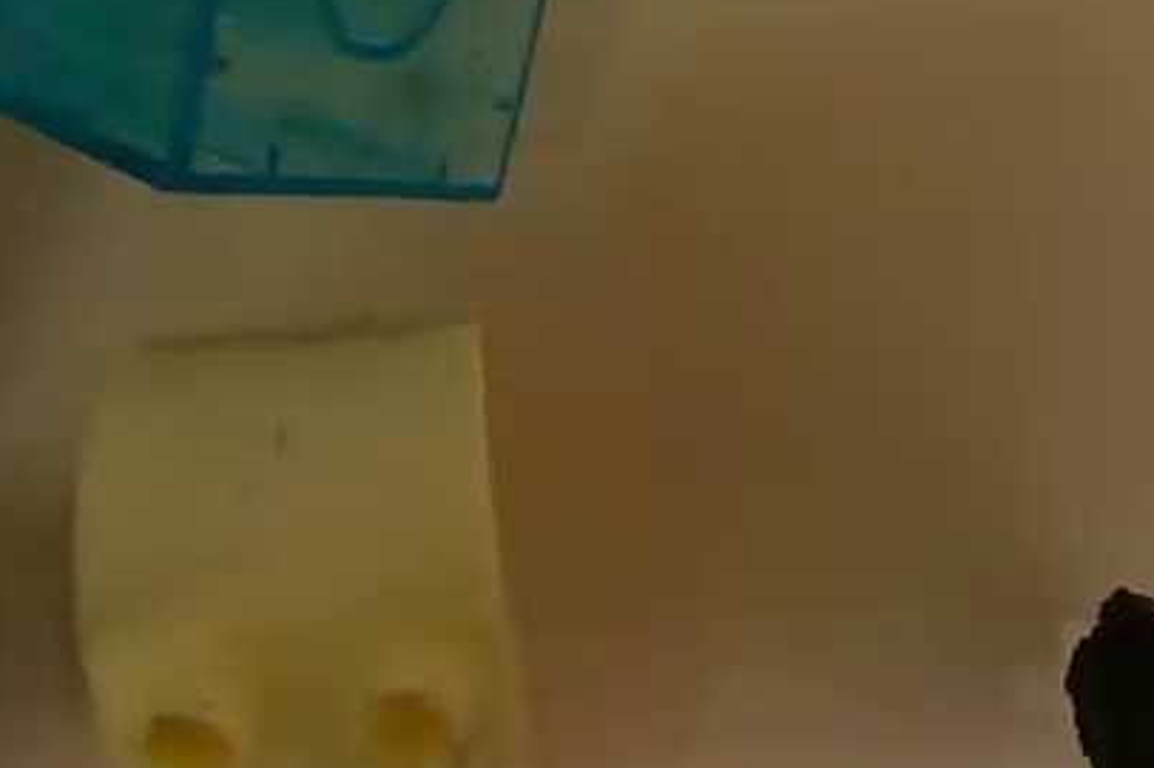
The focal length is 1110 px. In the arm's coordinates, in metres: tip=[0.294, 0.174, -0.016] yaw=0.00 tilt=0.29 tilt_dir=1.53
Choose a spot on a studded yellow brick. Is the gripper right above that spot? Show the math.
Studded yellow brick: pixel (294, 527)
Where the gripper would land: (498, 669)
Error right in the image ≈ -0.017 m
Error up in the image ≈ 0.013 m
Image right, in the arm's axes = (cos(yaw), sin(yaw)) = (cos(0.00), sin(0.00)) = (1.000, 0.000)
Image up, in the arm's axes = (-sin(yaw), cos(yaw)) = (0.000, 1.000)
Move = error right · image right + error up · image up = -0.017 · (1.000, 0.000) + 0.013 · (0.000, 1.000) = (-0.017, 0.013) m
Goal = tip + move = (0.294, 0.174) + (-0.017, 0.013) = (0.277, 0.187) m
Length of the move = √((-0.017)² + 0.013²) = 0.021 m
Lined up (within 0.02 m)? 0.021 ≥ 0.02, so no
